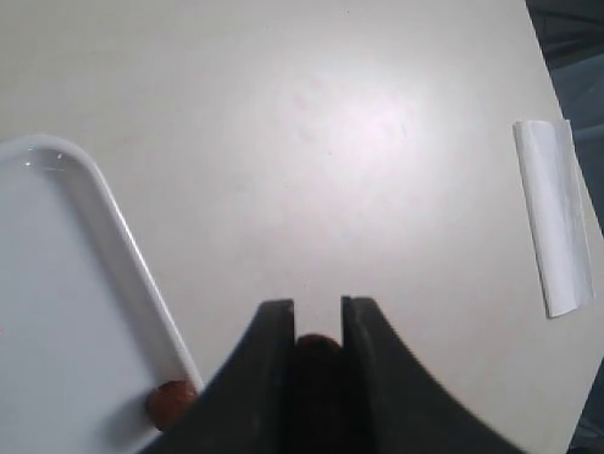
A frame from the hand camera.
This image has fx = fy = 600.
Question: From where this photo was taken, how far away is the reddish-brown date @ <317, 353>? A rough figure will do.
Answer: 11 cm

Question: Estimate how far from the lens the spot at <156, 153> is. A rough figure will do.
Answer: 35 cm

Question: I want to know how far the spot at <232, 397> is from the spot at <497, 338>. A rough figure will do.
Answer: 58 cm

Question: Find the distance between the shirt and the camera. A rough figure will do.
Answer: Not visible

